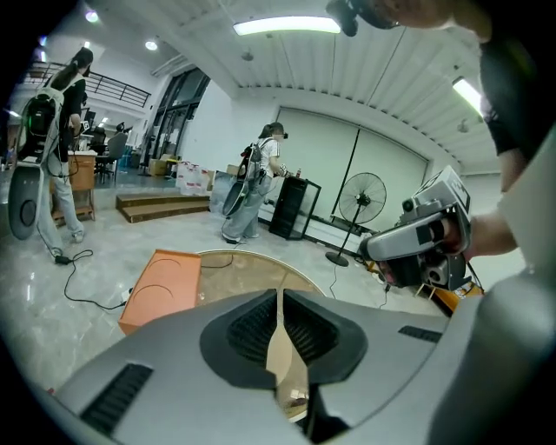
Q1. how far away is the fan at (360,199) from the camera in this shot
A1. 1.77 m

Q2. Estimate the distance that separates the surface at (296,224) and the fan at (360,199).
A2. 1.17 m

Q3. How far does the surface at (369,114) sit from the surface at (234,129)?
A3. 2.90 m

